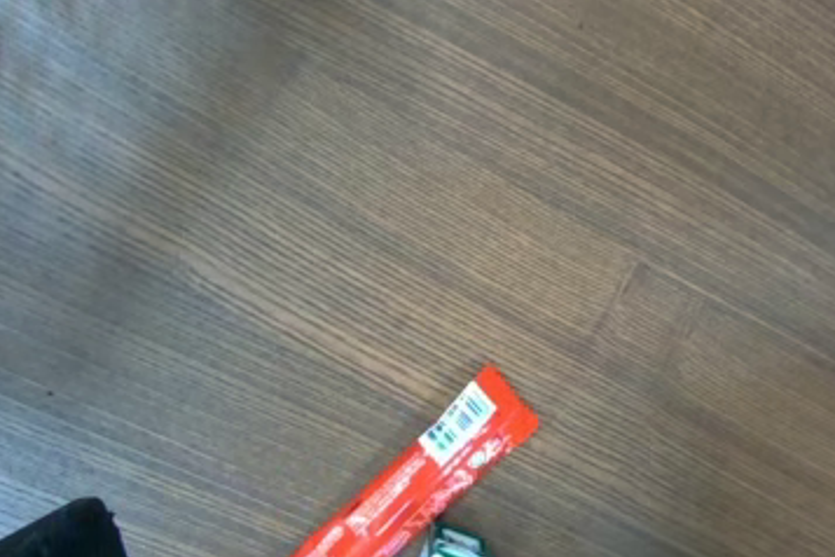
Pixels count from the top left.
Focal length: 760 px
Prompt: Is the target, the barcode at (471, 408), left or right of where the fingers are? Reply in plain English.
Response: To grasp the barcode at (471, 408), the jaws have to slide left.

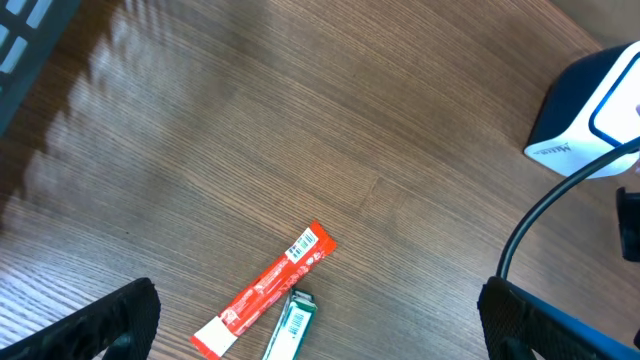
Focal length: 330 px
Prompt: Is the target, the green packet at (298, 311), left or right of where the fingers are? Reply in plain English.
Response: To grasp the green packet at (298, 311), the jaws have to slide left.

